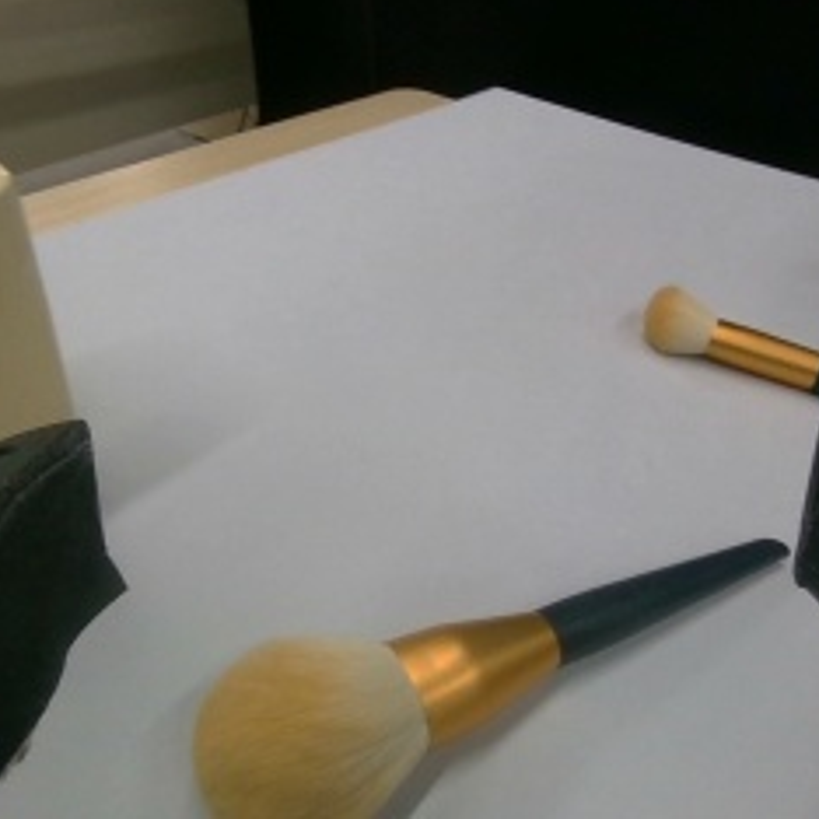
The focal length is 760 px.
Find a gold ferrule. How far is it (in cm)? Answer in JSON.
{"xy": [474, 663], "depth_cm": 19.7}
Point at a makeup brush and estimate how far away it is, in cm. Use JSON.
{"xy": [687, 330], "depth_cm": 33.7}
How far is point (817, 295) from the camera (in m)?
0.40
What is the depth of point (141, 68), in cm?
163.5
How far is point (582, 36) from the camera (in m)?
1.12
